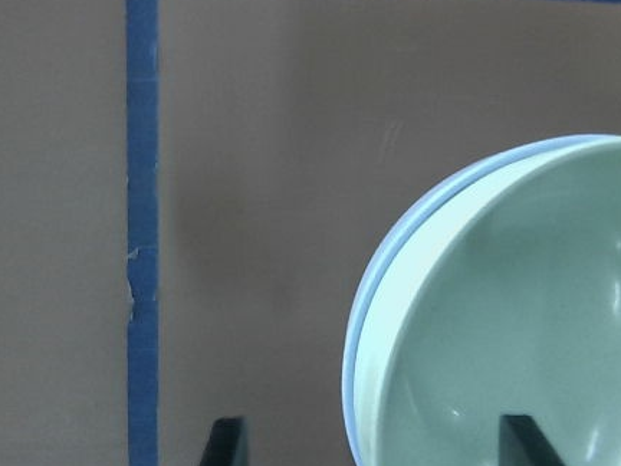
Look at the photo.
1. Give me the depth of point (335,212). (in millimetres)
Approximately 228 mm
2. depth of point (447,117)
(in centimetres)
Approximately 22.6 cm
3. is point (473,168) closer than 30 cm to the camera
Yes
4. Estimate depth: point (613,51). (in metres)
Approximately 0.229 m
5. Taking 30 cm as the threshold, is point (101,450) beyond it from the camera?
No
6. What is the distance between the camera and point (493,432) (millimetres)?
Approximately 232 mm
